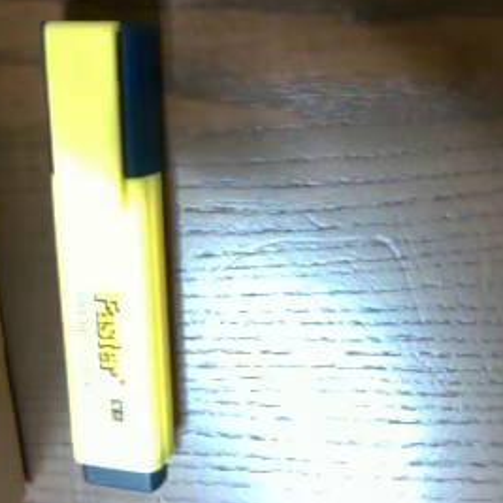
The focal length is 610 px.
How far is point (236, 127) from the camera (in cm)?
13.8
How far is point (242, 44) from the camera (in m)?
0.134
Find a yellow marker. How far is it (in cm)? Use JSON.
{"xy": [102, 53], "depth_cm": 12.5}
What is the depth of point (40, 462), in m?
0.172
